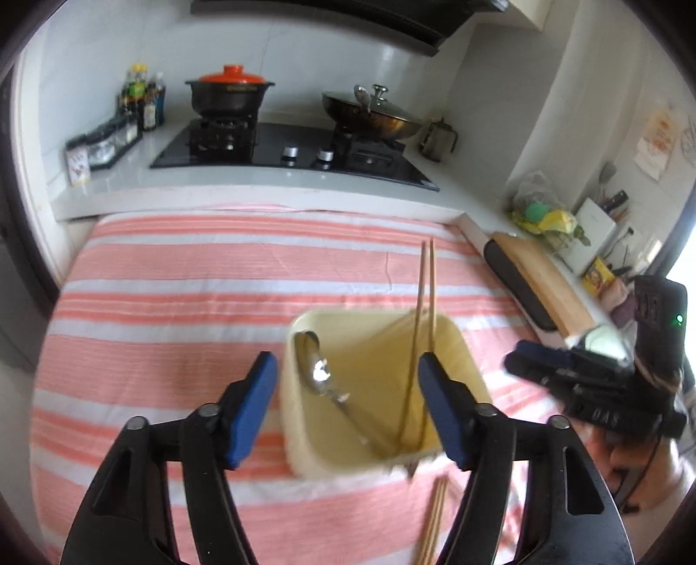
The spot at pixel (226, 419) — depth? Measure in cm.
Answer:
7.5 centimetres.
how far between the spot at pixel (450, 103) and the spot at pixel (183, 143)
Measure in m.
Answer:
1.039 metres.
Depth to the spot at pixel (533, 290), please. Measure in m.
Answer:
0.472 metres.
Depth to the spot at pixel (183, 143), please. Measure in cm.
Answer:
53.9 centimetres.
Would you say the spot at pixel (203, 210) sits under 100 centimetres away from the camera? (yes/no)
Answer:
Yes.
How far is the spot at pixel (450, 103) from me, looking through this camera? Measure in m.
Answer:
0.896 metres.
